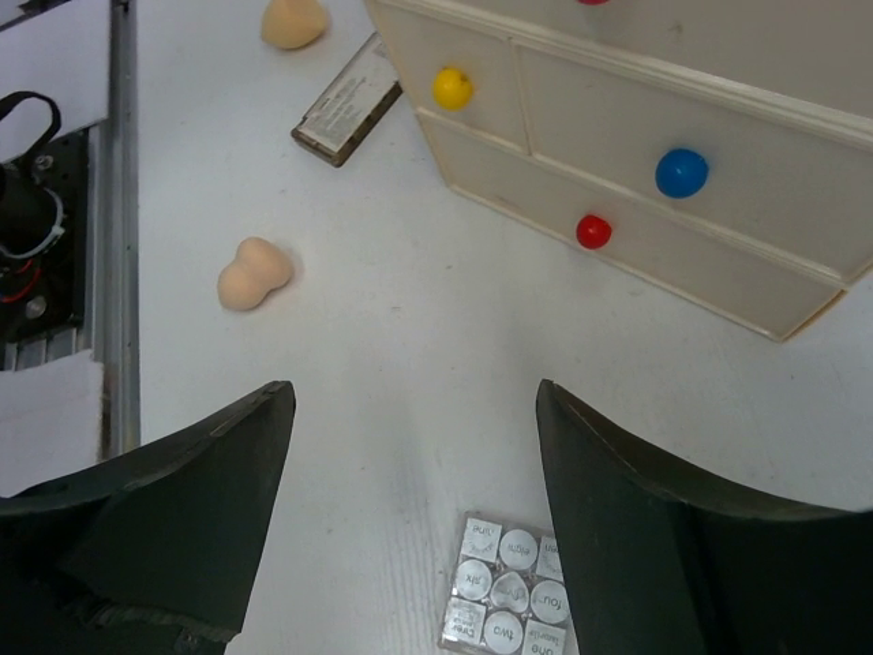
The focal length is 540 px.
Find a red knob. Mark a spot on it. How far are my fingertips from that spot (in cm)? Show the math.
Where the fingertips would meet: pixel (414, 395), depth ≈ 14.9 cm
Red knob: pixel (592, 231), depth ≈ 28.4 cm
Forward = object depth - fingertip depth = 28.4 - 14.9 = 13.5 cm
Right of the fingertips ≈ 8.9 cm
Down from the fingertips ≈ -7.2 cm
Straight-line distance = √(forward² + right² + down²) = √(13.5² + 8.9² + (-7.2)²) = 17.7 cm
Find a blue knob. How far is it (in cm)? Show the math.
Location: (681, 173)
Edge pixels: (658, 162), (704, 185)
Span in the image = √((704 - 658)² + (185 - 162)²) = 51 px
Physical span ≈ 1.9 cm
Distance from the camera = focal length · physical span / span in the image = 540 · 1.9 / 51 = 20.1 cm
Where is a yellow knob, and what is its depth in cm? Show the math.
Location: (452, 86)
Edge pixels: (433, 79), (471, 98)
Span in the image = √((471 - 433)² + (98 - 79)²) = 42 px
Physical span ≈ 1.9 cm
Distance from the camera = focal length · physical span / span in the image = 540 · 1.9 / 42 = 24.4 cm
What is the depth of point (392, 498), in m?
0.318
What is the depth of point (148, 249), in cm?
43.3
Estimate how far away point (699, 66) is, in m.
0.167
